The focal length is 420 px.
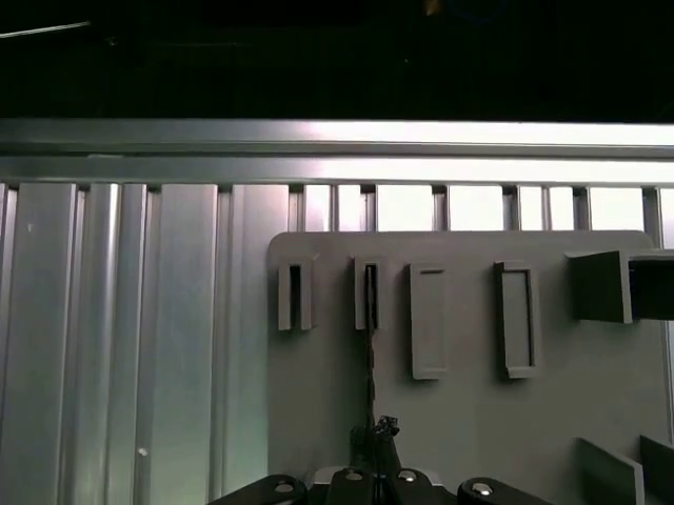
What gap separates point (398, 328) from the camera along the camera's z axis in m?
0.218

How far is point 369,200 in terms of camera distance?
0.758ft

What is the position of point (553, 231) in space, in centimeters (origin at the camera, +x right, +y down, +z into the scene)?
(11.8, -1.4, 22.4)

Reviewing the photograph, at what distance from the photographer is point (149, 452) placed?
0.218 meters

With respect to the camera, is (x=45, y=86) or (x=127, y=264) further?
(x=45, y=86)

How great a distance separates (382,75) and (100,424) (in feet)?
3.223

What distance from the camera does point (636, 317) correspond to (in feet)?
0.713

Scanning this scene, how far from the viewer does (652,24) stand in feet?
3.411

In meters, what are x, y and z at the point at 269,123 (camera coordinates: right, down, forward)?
(-0.036, -0.074, 0.229)

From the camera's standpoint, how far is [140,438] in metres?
0.219

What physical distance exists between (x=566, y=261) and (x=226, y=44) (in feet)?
3.300

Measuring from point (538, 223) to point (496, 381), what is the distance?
89 millimetres

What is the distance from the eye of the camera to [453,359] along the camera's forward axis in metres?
0.218

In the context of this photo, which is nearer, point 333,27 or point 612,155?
point 612,155

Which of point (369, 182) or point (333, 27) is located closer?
point (369, 182)

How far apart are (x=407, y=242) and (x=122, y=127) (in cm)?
16.7

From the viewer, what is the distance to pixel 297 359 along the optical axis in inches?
8.55

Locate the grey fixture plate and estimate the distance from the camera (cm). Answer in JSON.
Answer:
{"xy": [474, 443], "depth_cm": 21.5}
